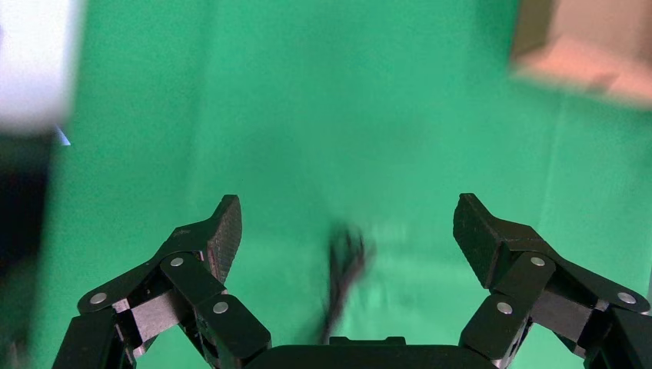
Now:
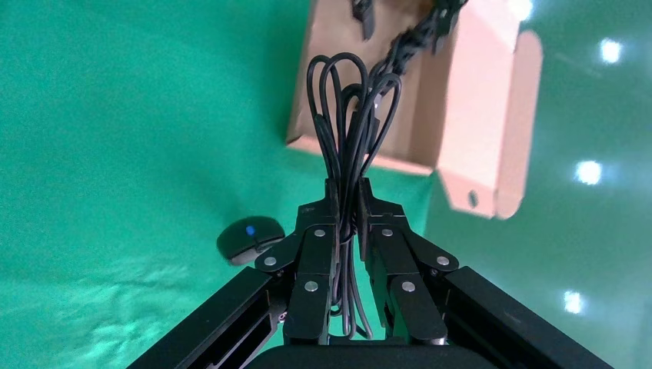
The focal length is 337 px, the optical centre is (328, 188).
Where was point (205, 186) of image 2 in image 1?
[422, 125]
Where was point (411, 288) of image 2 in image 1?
on the gripper
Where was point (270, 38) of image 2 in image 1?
out of view
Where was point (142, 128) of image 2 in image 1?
[355, 59]
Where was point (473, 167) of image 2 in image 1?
out of view
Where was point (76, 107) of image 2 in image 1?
[288, 38]
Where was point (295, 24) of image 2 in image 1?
out of view
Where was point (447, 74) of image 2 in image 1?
out of view
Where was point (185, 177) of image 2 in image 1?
[401, 116]
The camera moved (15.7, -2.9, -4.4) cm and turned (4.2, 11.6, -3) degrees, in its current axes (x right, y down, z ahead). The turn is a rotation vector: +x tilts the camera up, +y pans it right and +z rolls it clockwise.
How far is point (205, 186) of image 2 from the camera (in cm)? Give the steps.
Match in image 1: (422, 125)
Lens distortion: small
Corrected for the turn = (422, 125) rotated by (-4.2, -11.6, 3) degrees = (353, 155)
Parallax in x = 353 - 205 = 148 px
Pixels from centre = 353 - 328 = 25 px
Depth = (focal length * move right - pixels from centre * move ahead) / parallax = (337 * 15.7 - 25 * (-4.4)) / 148 = (5290.9 - (-110)) / 148 = 5400.9 / 148 = 36.5 cm
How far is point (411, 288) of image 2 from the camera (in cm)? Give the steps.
Match in image 1: it moves with the camera, so can't triangulate
Estimated depth ≈ 8.9 cm
